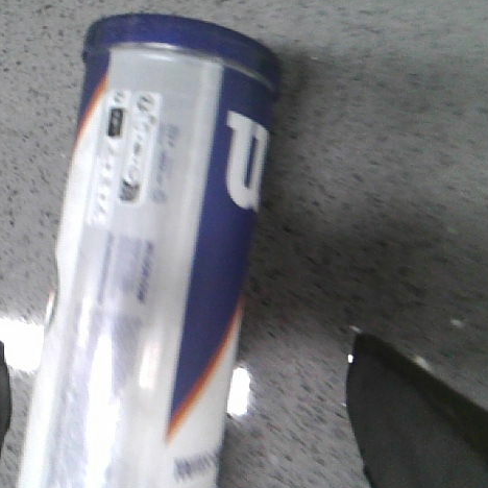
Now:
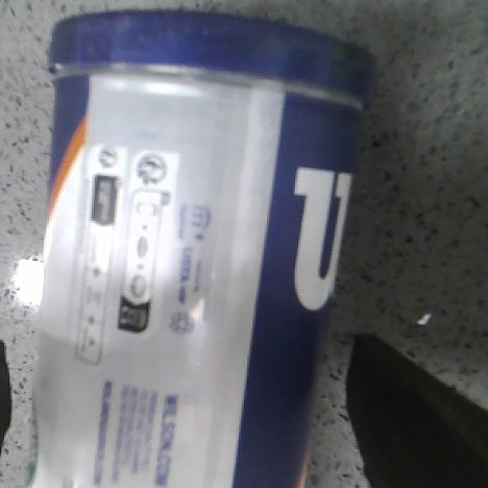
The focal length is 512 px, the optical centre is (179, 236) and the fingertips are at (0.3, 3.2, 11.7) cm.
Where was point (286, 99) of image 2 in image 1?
[224, 69]
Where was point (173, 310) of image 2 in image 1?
[154, 188]
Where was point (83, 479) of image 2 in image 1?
[90, 300]
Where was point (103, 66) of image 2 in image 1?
[119, 44]
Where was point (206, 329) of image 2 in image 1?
[173, 201]
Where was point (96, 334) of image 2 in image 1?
[105, 205]
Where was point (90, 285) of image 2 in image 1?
[103, 174]
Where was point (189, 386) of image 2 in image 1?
[161, 236]
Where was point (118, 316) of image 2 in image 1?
[120, 192]
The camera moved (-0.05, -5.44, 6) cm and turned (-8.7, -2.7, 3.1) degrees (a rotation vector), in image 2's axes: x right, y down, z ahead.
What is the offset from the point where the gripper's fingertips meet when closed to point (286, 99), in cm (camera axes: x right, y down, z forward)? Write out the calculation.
In image 1: (224, 69)
Lens distortion: small
Corrected for the turn = (224, 69) rotated by (8.7, 2.7, -3.1) degrees = (240, -26)
Shift in y = -26 - 99 = -125 px
Pixels from centre = -26 - 236 = -262 px
Depth = (focal length * move down - pixels from centre * move ahead) / shift = (512 * (-5.44) - (-262) * 6) / (-125) = (-2785.28 - (-1572)) / (-125) = -1213.28 / (-125) = 9.7 cm
Right of the camera = (x - centre x) * depth / focal length = (286 - 179) * 9.7 / 512 = 2.0 cm
Down from the camera = (y - centre y) * depth / focal length = (99 - 236) * 9.7 / 512 = -2.6 cm
Offset = (right, down, depth) - fingertips = (2.0, -2.6, 9.7) - (0.3, 3.2, 11.7) = (1.7, -5.8, -2.0) cm
Between the fingers? no
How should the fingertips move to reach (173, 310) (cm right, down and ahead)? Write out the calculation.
In image 1: (154, 188)
Lens distortion: small
Corrected for the turn = (154, 188) rotated by (8.7, 2.7, -3.1) degrees = (173, 109)
Shift in y = 109 - 310 = -201 px
Pixels from centre = 109 - 236 = -127 px
Depth = (focal length * move down - pixels from centre * move ahead) / shift = (512 * (-5.44) - (-127) * 6) / (-201) = (-2785.28 - (-762)) / (-201) = -2023.28 / (-201) = 10.1 cm
Right of the camera = (x - centre x) * depth / focal length = (173 - 179) * 10.1 / 512 = -0.1 cm
Down from the camera = (y - centre y) * depth / focal length = (310 - 236) * 10.1 / 512 = 1.5 cm
Offset = (right, down, depth) - fingertips = (-0.1, 1.5, 10.1) - (0.3, 3.2, 11.7) = (-0.4, -1.7, -1.6) cm
Between the fingers? no
